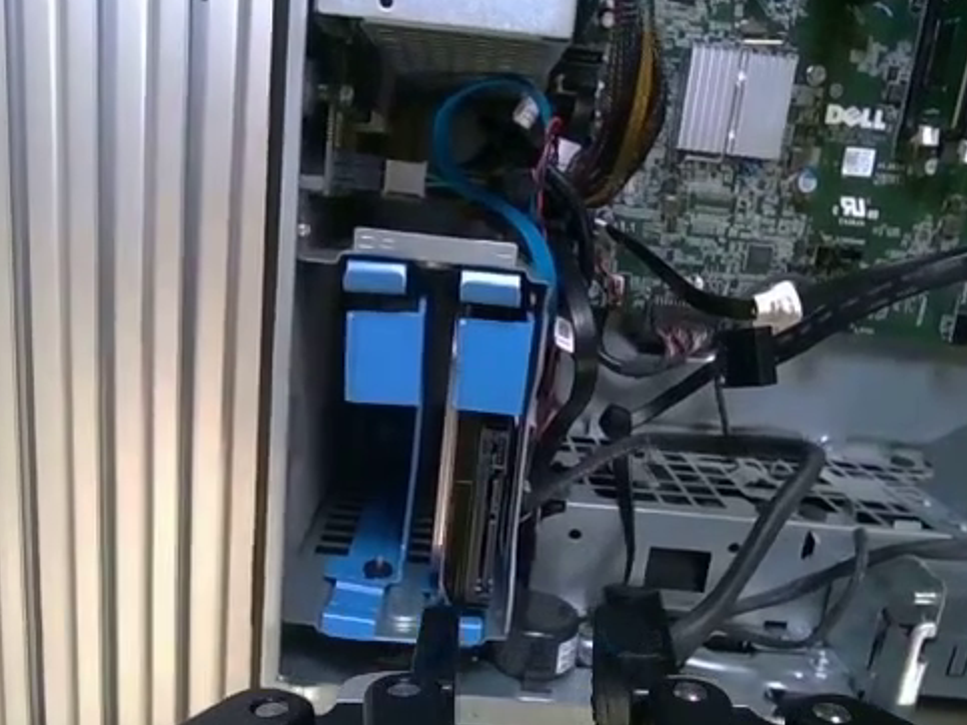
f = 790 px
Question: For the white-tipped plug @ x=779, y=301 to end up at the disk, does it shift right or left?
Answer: left

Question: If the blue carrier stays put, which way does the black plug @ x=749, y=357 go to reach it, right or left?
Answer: left

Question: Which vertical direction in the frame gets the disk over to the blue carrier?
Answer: up

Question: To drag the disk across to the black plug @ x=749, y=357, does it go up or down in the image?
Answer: up

